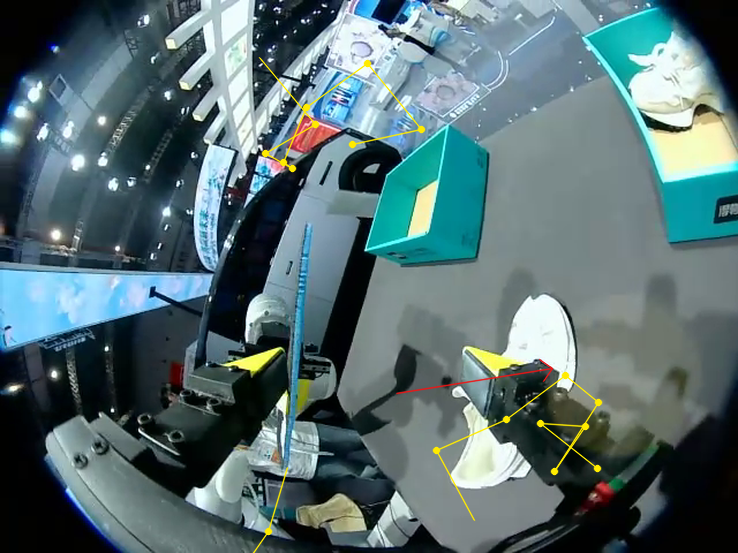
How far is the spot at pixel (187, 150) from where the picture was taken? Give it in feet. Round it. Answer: Around 15 feet.
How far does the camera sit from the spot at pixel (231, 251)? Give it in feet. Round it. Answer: Maybe 8 feet.
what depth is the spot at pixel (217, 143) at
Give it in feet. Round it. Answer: Close to 17 feet.
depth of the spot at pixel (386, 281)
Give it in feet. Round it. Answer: 3 feet, roughly.
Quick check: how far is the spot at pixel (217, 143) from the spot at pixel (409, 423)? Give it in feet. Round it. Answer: Estimated: 25 feet.
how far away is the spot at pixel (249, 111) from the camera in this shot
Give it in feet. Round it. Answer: Close to 19 feet.
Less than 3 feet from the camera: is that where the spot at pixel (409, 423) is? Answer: yes
